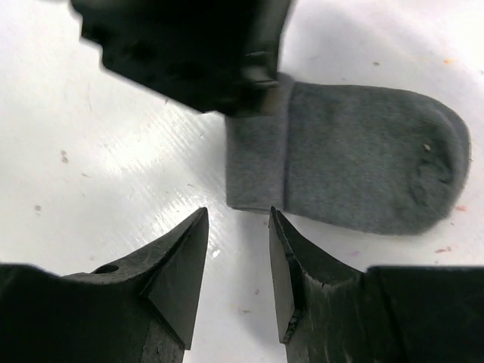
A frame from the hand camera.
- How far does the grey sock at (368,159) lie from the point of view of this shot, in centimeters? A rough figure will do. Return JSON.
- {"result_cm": 18}
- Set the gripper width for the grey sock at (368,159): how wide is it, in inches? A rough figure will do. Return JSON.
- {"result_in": 3}
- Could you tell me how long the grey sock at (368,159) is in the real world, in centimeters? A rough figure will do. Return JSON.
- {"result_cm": 14}
